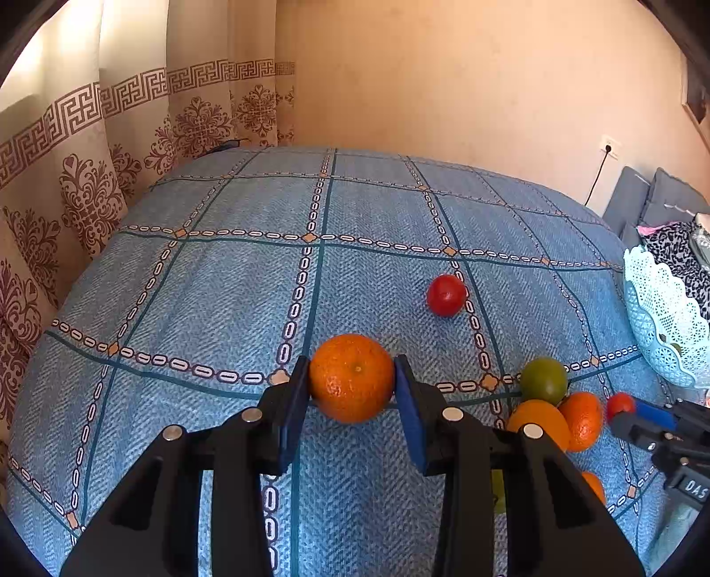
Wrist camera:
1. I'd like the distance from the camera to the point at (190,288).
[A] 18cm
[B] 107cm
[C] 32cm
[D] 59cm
A
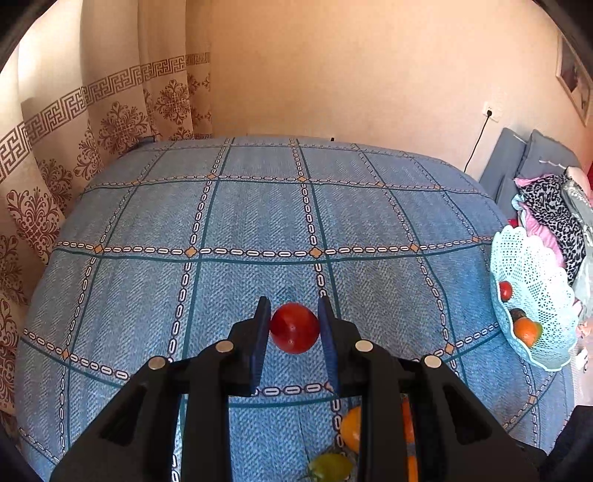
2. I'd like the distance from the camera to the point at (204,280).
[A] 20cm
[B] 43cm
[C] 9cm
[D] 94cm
A
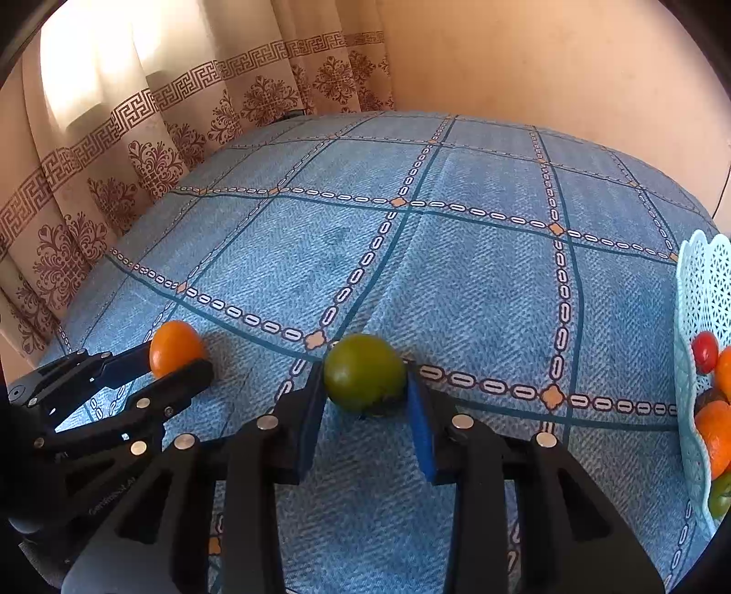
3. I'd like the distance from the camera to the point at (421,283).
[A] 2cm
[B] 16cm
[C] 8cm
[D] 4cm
B
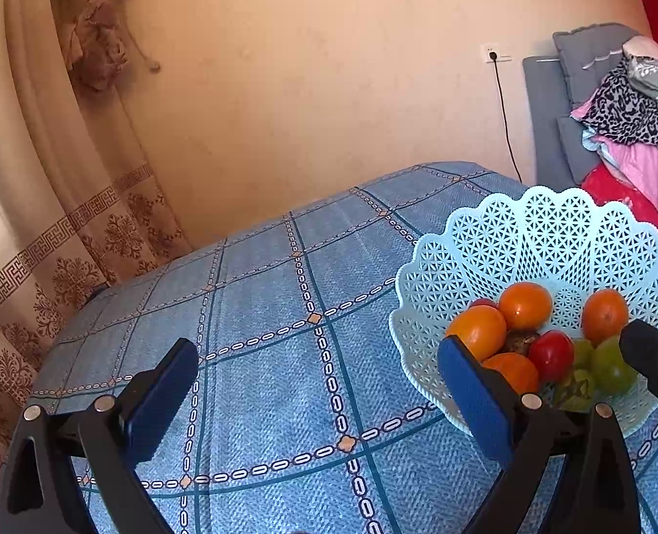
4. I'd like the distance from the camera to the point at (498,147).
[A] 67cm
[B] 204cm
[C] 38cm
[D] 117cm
D
